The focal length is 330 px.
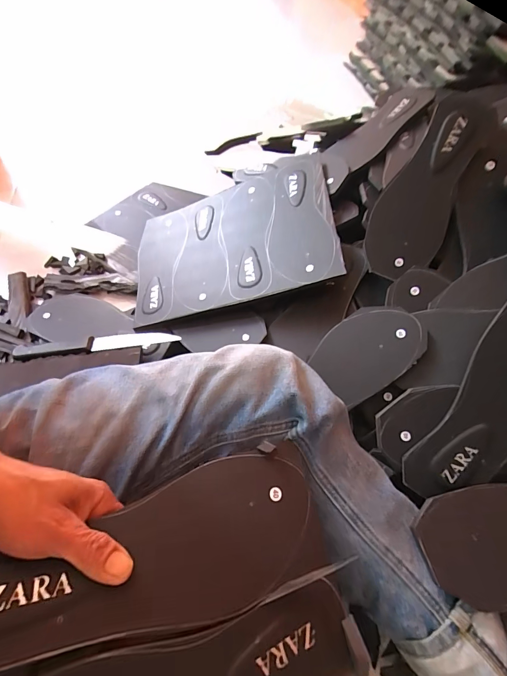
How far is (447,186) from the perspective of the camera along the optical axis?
17.57 inches

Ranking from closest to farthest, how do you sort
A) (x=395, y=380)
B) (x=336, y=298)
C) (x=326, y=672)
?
(x=326, y=672)
(x=395, y=380)
(x=336, y=298)

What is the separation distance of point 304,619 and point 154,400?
0.696 ft

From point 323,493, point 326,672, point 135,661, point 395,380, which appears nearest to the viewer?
point 135,661

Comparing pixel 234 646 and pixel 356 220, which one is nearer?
pixel 234 646

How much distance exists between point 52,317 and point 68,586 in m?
0.465

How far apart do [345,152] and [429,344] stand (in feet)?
1.189

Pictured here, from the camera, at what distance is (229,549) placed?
0.247m

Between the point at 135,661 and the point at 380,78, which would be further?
the point at 380,78

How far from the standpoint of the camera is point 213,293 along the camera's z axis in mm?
524

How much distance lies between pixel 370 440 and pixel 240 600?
9.89 inches

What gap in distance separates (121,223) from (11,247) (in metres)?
0.238

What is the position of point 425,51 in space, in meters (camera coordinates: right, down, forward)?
(0.413, -0.686, 0.797)

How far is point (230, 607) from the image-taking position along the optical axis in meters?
0.229

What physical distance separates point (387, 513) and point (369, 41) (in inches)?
49.45

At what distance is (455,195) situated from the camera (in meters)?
0.446

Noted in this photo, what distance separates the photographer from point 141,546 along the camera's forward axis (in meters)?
0.235

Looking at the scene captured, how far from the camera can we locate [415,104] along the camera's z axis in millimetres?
555

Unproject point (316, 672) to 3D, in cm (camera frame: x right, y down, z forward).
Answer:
(4.4, 23.2, 23.1)

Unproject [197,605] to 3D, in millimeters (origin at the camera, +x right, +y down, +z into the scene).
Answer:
(-37, 180, 224)

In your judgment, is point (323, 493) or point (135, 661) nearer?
point (135, 661)

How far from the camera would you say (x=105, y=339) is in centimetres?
52.0

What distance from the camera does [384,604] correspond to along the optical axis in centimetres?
31.0
